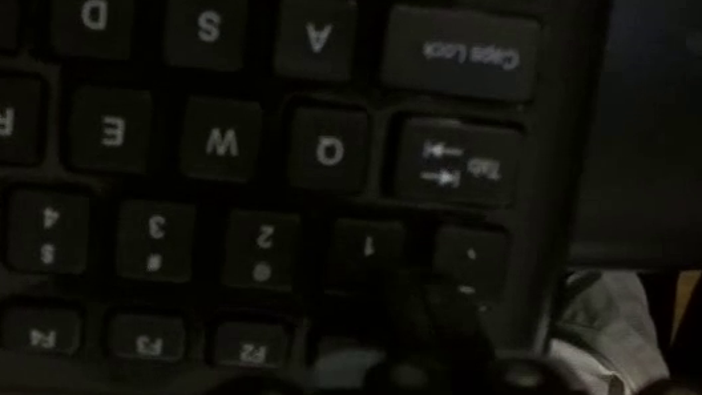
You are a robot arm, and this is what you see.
What's the distance from my viewpoint to the spot at pixel (495, 79)?
[1] 0.175 metres
[2] 0.081 metres
-> 1
What's the distance from my viewpoint to the spot at pixel (435, 347)?
[1] 0.099 metres
[2] 0.201 metres
[3] 0.141 metres
-> 3
What's the distance from my viewpoint to the spot at pixel (222, 57)?
[1] 0.776 metres
[2] 0.164 metres
[3] 0.076 metres
[4] 0.357 metres
-> 2
